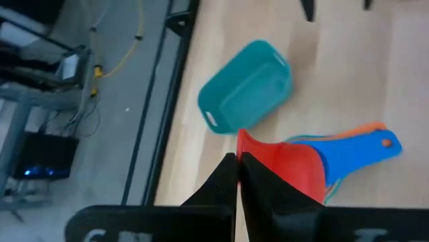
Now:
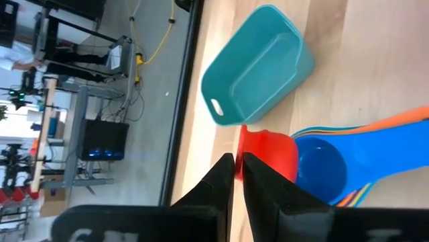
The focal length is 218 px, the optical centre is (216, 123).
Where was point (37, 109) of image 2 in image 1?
out of view
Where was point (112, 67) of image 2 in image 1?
[64, 76]
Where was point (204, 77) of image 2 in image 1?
[200, 93]
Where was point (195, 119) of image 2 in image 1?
[182, 131]
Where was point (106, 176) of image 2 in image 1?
[43, 198]
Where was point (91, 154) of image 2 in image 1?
[27, 173]
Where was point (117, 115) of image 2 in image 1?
[66, 129]
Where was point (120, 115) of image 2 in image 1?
[69, 129]
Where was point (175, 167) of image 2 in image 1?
[159, 176]
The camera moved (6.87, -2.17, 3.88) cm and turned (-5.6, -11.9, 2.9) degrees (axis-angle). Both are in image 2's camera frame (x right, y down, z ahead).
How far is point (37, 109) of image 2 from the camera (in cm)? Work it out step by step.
Match in image 1: out of view, so can't triangulate
Estimated depth ≈ 253.4 cm
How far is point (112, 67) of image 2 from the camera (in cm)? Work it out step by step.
Match in image 1: (64, 76)
Lens distortion: small
With the camera's turn undone = (64, 76) rotated by (5.6, 11.9, -2.9) degrees = (119, 66)
Disparity in x = 119 - 112 = 7 px, too small to triangulate
Estimated depth ≈ 314.3 cm
